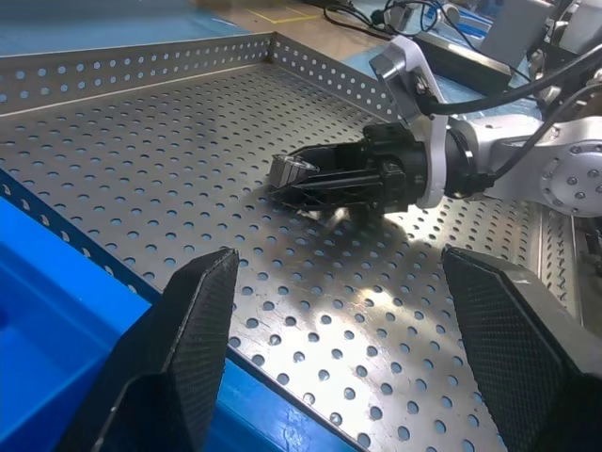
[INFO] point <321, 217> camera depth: 0.27 m
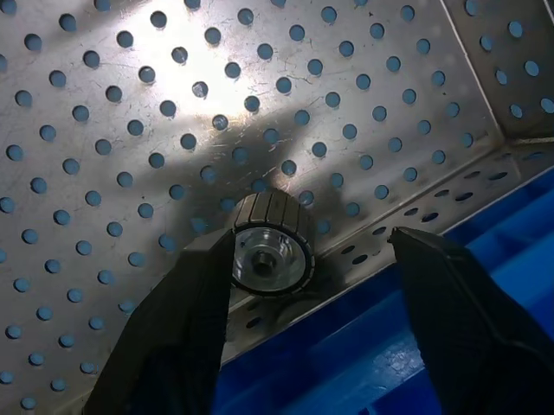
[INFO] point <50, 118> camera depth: 0.13 m
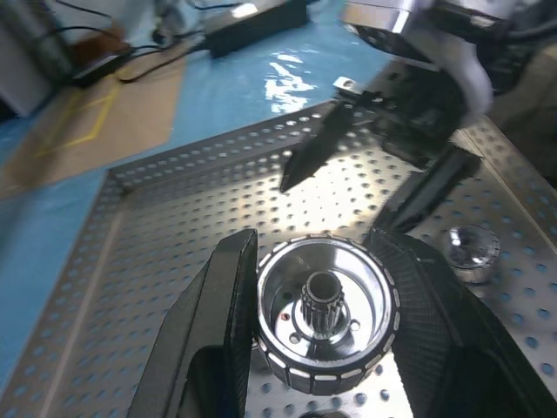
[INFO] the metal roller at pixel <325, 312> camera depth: 0.08 m
